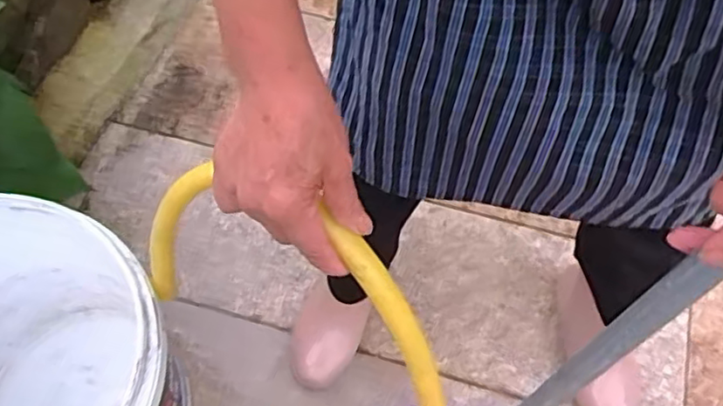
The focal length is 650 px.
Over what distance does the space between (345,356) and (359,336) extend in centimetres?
3.3

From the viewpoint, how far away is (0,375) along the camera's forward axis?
80.4 centimetres

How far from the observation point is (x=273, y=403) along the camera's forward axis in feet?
2.89

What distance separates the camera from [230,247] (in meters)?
0.94

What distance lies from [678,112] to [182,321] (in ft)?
2.13

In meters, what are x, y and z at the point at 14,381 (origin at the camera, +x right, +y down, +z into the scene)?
(-0.458, 0.235, 0.812)

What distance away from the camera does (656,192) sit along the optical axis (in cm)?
55.5

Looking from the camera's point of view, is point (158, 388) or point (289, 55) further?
point (158, 388)

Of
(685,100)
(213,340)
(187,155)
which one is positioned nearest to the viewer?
(685,100)

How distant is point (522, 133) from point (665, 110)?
0.10 meters

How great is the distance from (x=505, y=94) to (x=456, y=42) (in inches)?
2.31

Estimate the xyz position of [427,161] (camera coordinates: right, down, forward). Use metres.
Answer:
(0.061, -0.039, 0.628)

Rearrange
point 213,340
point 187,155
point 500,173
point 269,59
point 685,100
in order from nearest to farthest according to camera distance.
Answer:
point 269,59, point 685,100, point 500,173, point 213,340, point 187,155

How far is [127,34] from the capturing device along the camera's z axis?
104.8 cm

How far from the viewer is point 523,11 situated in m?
0.48

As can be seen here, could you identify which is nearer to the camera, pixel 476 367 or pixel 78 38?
pixel 476 367

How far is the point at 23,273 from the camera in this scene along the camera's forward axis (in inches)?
28.17

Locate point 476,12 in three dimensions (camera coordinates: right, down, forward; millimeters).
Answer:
(78, -131, 467)

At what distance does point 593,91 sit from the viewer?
522 mm

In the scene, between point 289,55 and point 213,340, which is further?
point 213,340

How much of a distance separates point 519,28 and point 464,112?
0.263 feet

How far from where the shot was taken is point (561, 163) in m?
0.56

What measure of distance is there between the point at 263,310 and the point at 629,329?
59.3 centimetres
